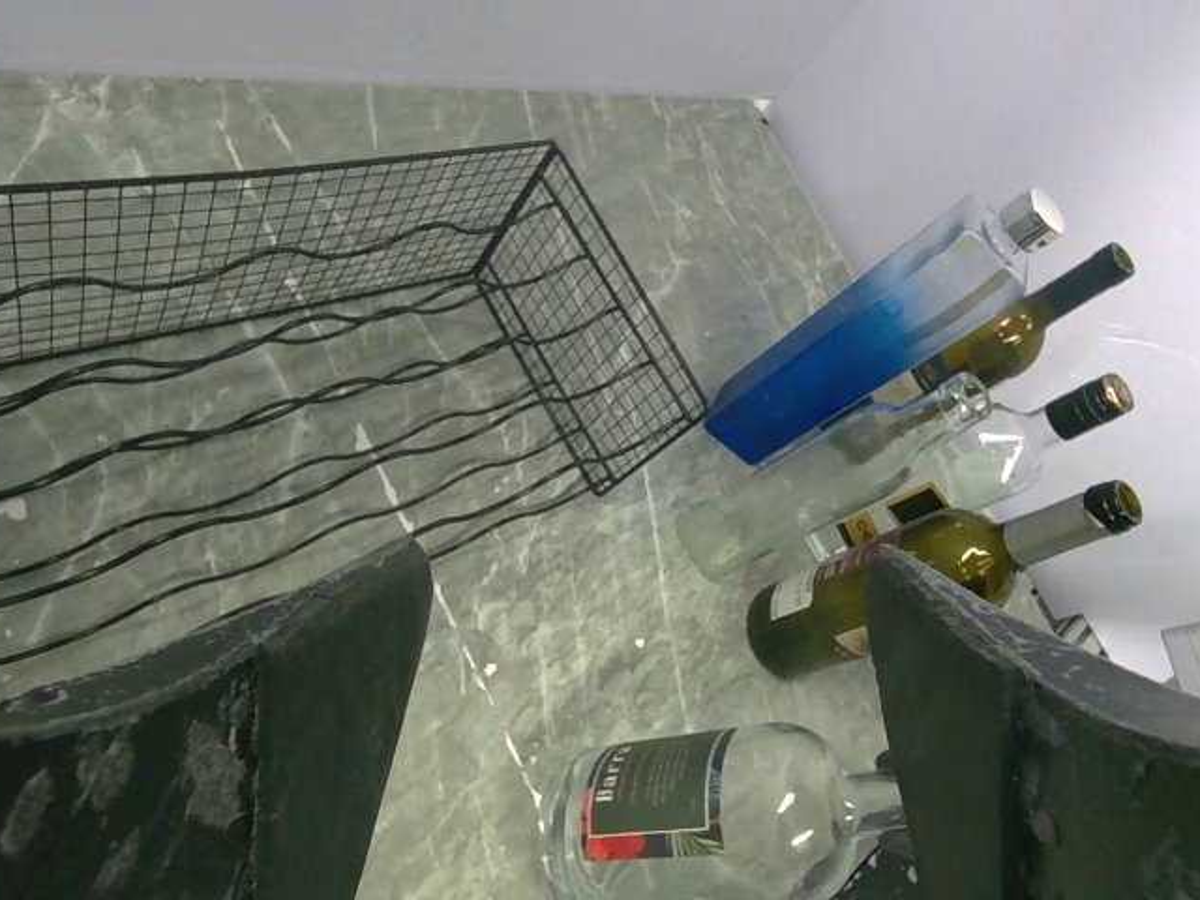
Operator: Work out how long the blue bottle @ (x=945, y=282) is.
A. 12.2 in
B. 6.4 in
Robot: A. 12.2 in
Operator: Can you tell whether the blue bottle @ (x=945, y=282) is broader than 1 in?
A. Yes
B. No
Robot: A. Yes
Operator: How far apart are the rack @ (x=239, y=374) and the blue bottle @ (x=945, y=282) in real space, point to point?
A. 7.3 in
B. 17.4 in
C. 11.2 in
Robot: B. 17.4 in
